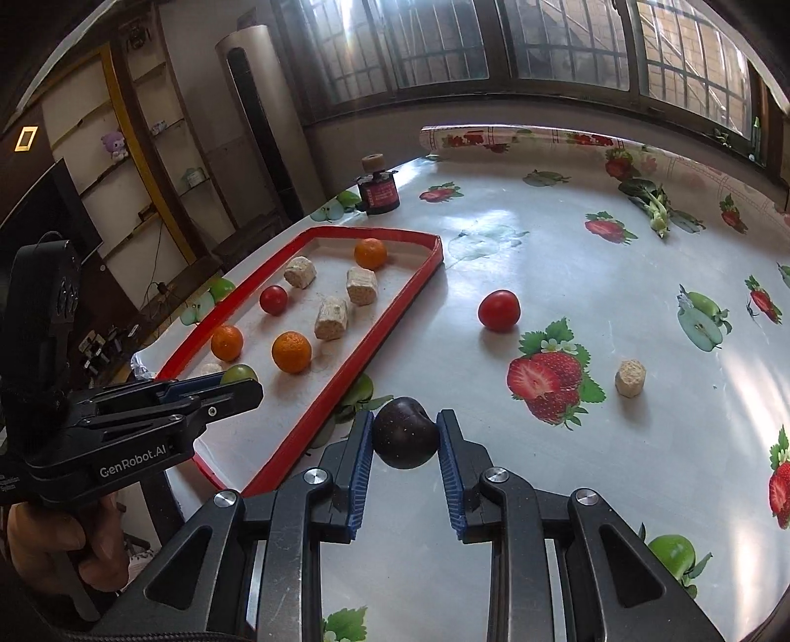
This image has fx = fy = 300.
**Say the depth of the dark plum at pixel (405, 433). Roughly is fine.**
4 in

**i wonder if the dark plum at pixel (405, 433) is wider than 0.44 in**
yes

